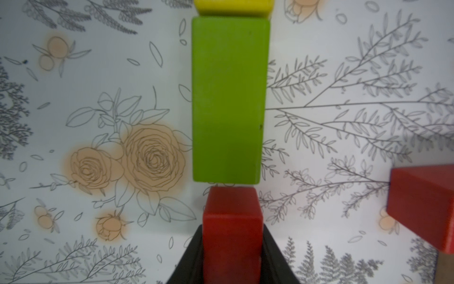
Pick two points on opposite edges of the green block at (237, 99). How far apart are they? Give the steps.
True span ~ 2.9 cm
Edge pixels: (192, 98), (264, 101)
Span in the image = sqrt((264 - 192)**2 + (101 - 98)**2) = 72 px
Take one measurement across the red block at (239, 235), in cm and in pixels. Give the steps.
True span ~ 2.9 cm
Edge pixels: (202, 235), (262, 235)
Span in the image = 262 - 202 = 60 px
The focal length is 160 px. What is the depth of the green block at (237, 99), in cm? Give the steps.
Depth = focal length * true span / span in the image = 160 * 2.9 / 72 = 6.4 cm
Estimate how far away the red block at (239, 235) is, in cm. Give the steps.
Depth = focal length * true span / span in the image = 160 * 2.9 / 60 = 7.7 cm
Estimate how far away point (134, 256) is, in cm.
11.3
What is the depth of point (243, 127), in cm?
6.5
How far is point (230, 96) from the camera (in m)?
0.063
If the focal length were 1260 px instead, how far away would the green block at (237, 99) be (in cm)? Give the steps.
Depth = focal length * true span / span in the image = 1260 * 2.9 / 72 = 50.8 cm
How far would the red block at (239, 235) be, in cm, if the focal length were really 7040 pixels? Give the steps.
Depth = focal length * true span / span in the image = 7040 * 2.9 / 60 = 340.3 cm
